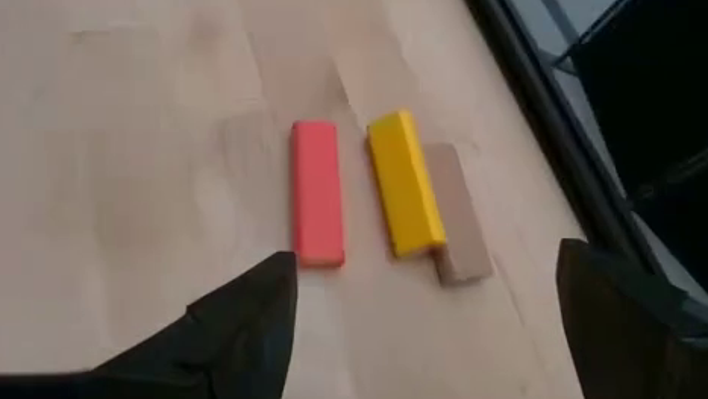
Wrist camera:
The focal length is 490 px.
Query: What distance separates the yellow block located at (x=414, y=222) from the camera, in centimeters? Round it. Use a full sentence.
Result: The estimated depth of the yellow block located at (x=414, y=222) from the camera is 24 centimeters.
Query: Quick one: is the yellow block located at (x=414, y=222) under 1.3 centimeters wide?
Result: No.
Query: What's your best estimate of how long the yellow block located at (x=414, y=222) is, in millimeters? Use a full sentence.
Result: The physical length of the yellow block located at (x=414, y=222) comes to roughly 73 millimeters.
